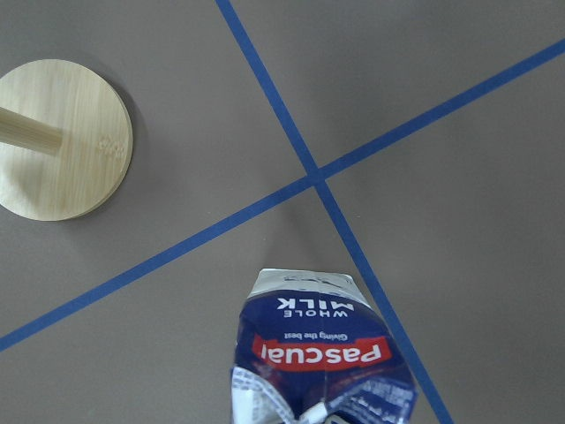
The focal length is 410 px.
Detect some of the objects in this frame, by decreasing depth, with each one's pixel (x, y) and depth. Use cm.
- round wooden stand: [66, 134], 32.1 cm
- blue milk carton: [311, 348], 17.1 cm

